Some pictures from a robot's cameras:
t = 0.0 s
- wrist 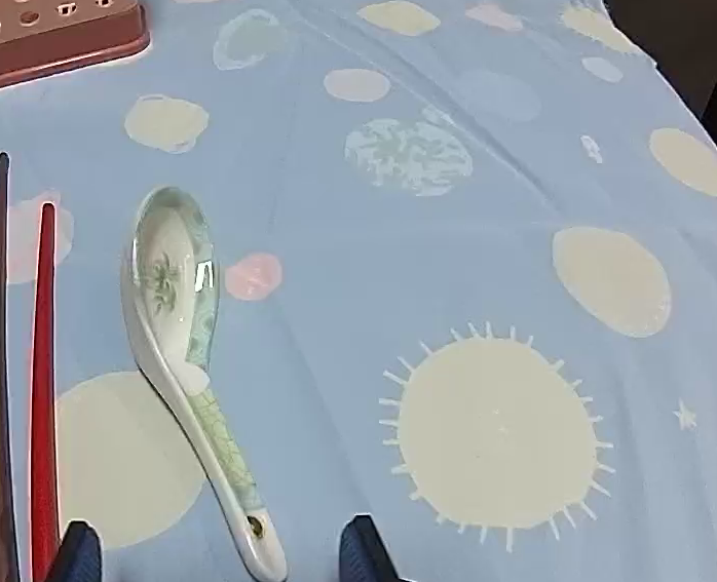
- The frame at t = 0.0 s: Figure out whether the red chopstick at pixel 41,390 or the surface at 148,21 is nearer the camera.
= red chopstick at pixel 41,390
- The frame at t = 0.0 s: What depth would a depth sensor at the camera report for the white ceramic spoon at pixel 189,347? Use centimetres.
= 17.8
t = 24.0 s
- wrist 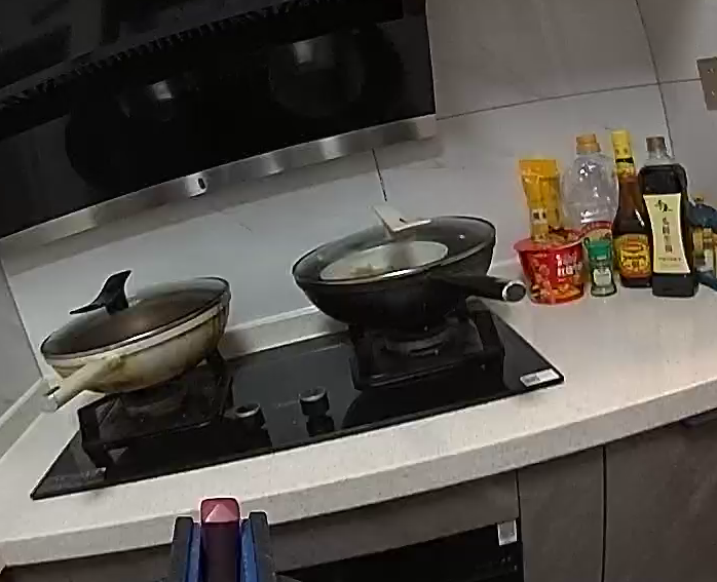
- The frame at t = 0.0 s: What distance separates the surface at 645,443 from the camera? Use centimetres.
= 17.9
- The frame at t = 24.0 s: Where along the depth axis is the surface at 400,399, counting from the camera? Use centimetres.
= 86.6
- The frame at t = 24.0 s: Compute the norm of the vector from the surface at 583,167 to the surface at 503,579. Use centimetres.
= 77.5
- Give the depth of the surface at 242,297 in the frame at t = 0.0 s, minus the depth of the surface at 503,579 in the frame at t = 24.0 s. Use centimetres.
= -57.3
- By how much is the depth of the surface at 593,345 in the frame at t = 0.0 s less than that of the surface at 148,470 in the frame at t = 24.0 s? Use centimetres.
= 59.9
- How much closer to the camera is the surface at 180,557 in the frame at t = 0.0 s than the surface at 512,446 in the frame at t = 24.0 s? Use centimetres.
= 56.8
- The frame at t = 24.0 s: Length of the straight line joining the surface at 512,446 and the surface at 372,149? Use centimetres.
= 68.9
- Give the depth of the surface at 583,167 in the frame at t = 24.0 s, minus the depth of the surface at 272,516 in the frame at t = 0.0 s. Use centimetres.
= 102.6
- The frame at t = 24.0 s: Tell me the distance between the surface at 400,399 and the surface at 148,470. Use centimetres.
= 35.8
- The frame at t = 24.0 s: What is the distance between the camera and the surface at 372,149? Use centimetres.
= 121.3
